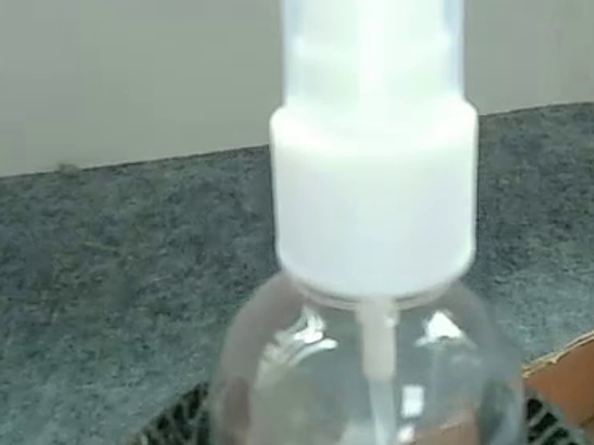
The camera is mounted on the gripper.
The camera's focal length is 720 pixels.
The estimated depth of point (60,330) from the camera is 0.258 m.
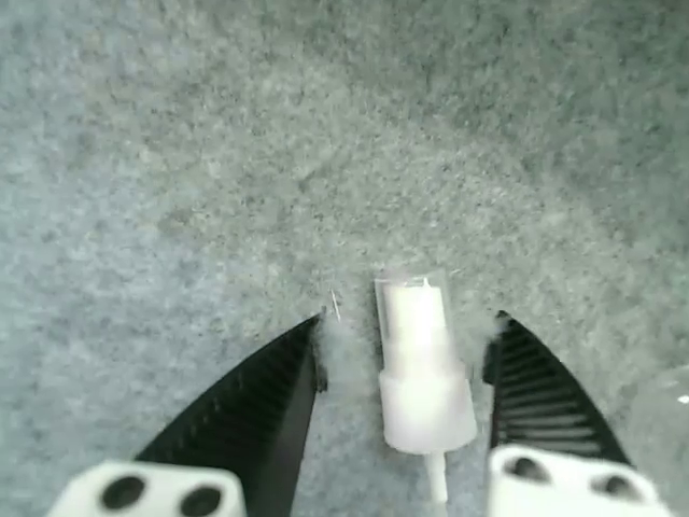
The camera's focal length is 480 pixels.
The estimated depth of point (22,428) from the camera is 0.118 m.
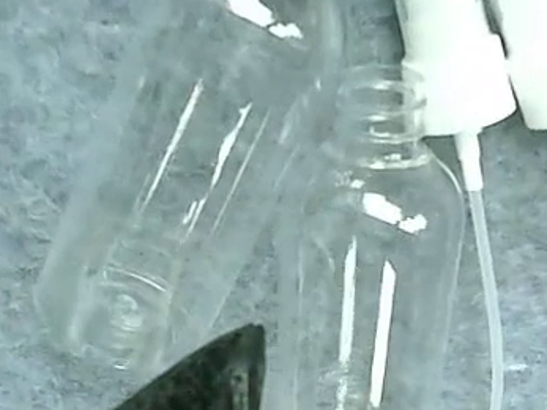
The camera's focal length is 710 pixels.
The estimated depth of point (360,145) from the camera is 0.176 m.
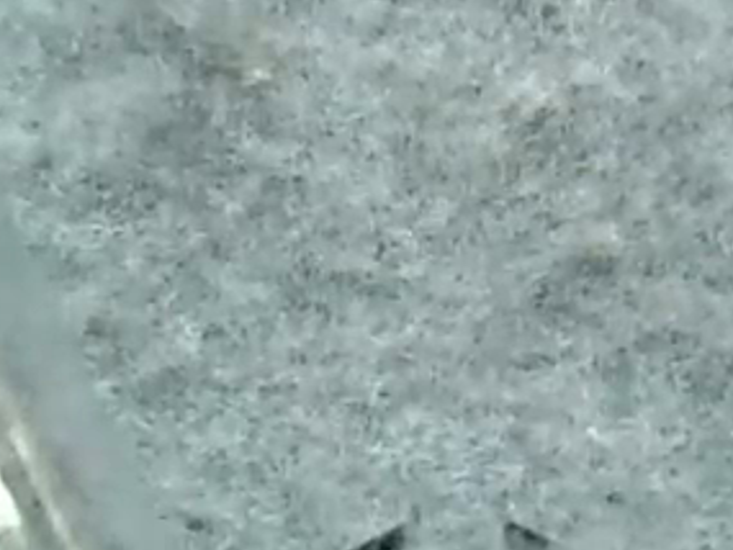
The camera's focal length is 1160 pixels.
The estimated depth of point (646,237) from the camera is 0.136 m.
